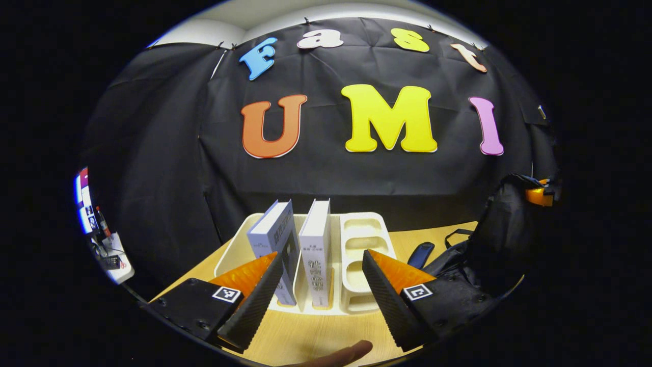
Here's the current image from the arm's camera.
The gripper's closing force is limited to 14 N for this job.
**How far into the scene is the cream-white bookshelf near (364, 239), counting from the camera, in centimeters?**
Approximately 30.8 centimeters.

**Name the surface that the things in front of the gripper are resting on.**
A light wooden tabletop

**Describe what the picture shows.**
A fisheye view shows a black and orange gripper in front of two upright books in a cream holder, with colourful letters on a black cloth behind.

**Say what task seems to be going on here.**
The gripper seems to be placing books in a cream organizer or taking them out of it.

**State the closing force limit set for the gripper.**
The gripper's closing force is limited to 14 N.

**Distance of the spot at pixel (364, 131) from the lens, in centimeters?**
Roughly 54.0 centimeters.

**So how much further back is the spot at pixel (421, 212) than the spot at pixel (451, 245), then, in centimeters?**
13.8 centimeters more distance.

